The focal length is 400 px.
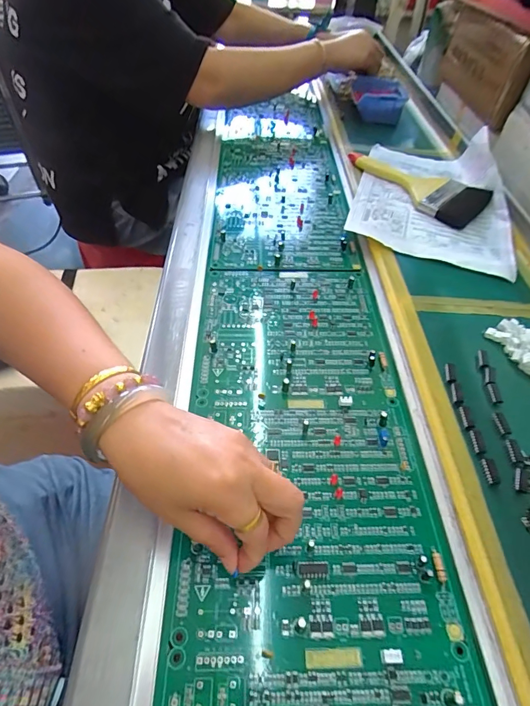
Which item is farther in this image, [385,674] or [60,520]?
[60,520]

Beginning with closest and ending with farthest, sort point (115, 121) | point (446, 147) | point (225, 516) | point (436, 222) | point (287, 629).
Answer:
1. point (225, 516)
2. point (287, 629)
3. point (436, 222)
4. point (446, 147)
5. point (115, 121)

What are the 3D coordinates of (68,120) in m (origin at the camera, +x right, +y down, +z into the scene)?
(-0.439, -0.520, 0.897)

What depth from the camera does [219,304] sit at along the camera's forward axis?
0.434 metres

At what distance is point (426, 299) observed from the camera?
0.427 metres

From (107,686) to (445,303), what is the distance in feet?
1.360

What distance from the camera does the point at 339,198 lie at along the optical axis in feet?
1.902

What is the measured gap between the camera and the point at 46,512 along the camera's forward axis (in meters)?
0.401

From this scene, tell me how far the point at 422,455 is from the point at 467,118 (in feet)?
2.217

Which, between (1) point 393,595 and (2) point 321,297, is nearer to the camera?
(1) point 393,595

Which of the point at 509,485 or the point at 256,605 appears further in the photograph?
the point at 509,485

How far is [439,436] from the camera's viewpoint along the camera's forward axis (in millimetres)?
328

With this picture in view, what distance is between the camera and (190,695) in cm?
22.7

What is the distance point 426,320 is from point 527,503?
188 mm

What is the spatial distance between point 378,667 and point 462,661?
5.1 cm

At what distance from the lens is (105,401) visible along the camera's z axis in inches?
9.56

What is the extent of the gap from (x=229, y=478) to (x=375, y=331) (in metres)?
0.247

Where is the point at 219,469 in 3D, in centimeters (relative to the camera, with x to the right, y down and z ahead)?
(-2.5, 6.4, 22.3)

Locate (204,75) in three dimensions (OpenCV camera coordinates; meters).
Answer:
(-0.098, -0.452, 0.656)

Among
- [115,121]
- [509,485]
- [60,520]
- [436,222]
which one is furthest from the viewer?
[115,121]

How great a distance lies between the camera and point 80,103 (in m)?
0.873

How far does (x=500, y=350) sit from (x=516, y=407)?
0.069 meters

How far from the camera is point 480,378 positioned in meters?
0.362
